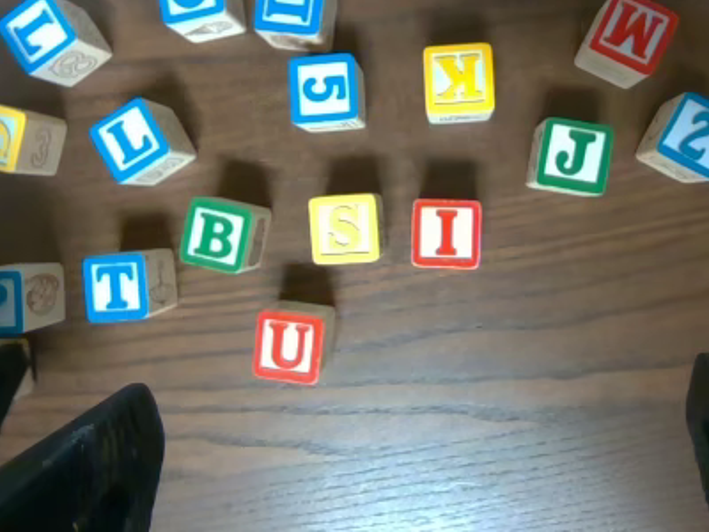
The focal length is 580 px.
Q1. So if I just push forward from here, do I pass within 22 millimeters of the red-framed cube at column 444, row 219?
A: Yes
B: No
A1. B

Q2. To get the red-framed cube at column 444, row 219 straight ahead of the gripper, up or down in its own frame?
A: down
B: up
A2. A

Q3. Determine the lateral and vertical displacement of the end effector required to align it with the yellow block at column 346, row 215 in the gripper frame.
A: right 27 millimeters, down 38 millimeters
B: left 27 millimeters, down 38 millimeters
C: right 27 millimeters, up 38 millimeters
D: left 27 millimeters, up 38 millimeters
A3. B

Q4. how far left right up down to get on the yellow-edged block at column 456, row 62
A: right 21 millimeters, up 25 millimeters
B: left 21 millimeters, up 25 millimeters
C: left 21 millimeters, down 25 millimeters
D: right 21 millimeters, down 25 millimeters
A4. A

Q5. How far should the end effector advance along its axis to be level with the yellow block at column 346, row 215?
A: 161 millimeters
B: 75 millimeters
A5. A

